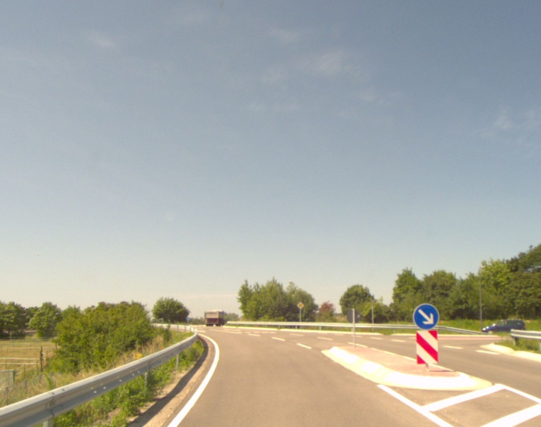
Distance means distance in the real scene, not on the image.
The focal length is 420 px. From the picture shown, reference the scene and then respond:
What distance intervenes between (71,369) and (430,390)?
23600 millimetres

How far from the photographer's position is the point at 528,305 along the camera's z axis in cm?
6710

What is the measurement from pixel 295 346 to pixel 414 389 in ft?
40.3

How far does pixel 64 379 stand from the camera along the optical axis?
22328 millimetres

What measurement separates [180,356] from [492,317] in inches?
2814

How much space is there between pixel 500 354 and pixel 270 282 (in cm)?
5091

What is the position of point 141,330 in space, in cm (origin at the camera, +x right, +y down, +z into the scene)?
(-828, 735, 2670)

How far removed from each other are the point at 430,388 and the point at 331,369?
374 cm

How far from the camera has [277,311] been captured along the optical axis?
63.7 metres

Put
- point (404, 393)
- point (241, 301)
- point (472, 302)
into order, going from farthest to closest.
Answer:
point (241, 301) > point (472, 302) > point (404, 393)

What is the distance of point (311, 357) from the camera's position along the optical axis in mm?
14480

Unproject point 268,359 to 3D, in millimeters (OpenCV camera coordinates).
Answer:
(-99, 5124, 14411)

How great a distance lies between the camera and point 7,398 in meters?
15.9

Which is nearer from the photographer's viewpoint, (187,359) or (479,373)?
(479,373)

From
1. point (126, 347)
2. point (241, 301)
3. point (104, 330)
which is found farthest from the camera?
point (241, 301)

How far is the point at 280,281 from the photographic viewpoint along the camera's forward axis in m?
76.0

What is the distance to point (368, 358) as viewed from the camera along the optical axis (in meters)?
12.6

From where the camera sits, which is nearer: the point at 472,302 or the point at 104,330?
the point at 104,330

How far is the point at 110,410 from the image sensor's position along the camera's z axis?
7.13 meters

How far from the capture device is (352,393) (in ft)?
25.9

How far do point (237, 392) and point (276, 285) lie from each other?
5741 centimetres

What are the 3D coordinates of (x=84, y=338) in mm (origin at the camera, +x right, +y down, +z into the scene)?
(-11231, 7440, 25306)

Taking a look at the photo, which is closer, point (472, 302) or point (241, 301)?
point (472, 302)
